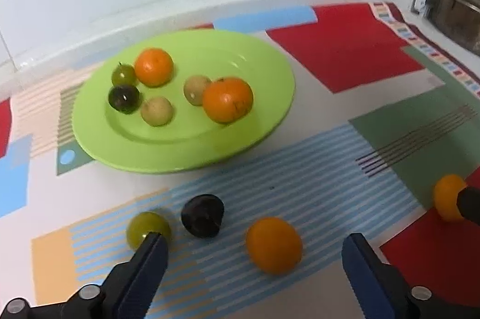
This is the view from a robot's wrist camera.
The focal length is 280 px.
Q: Measured side to side, is the dark fruit at pixel column 202, row 214 larger than 4 cm? (Y/N)
A: N
Q: How do the dark fruit at pixel column 202, row 214 and the lime-green plate at pixel column 257, row 136 compare, which is closer to the camera?
A: the dark fruit
